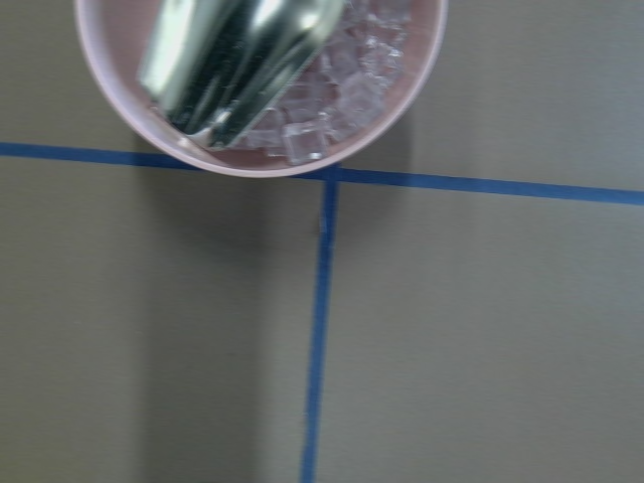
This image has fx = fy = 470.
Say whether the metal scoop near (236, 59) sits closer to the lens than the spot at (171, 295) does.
yes
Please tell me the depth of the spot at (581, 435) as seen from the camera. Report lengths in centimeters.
The camera is 34.7 centimetres from the spot at (581, 435).
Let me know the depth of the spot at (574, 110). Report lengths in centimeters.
I'd estimate 34.8 centimetres.
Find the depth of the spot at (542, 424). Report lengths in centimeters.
Roughly 34.7 centimetres.
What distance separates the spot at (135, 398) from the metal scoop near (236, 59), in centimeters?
The distance is about 25.3 centimetres.
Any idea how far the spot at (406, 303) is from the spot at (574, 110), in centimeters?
Roughly 19.2 centimetres.
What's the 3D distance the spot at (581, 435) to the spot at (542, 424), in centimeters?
I'd say 3.0 centimetres.
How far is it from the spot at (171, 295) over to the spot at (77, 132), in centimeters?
Somewhere around 14.1 centimetres.
